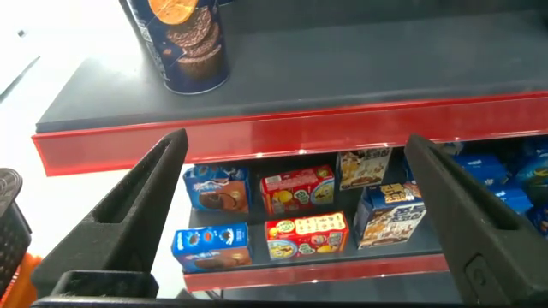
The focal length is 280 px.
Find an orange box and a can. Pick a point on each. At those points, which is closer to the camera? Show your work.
Orange box: at (305, 235), depth ~ 49.7 cm
Can: at (180, 26), depth ~ 20.7 cm
Comparison: 20.7 < 49.7
Closer: can
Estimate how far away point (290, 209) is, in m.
0.60
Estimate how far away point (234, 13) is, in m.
0.35
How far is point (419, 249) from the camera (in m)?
0.54
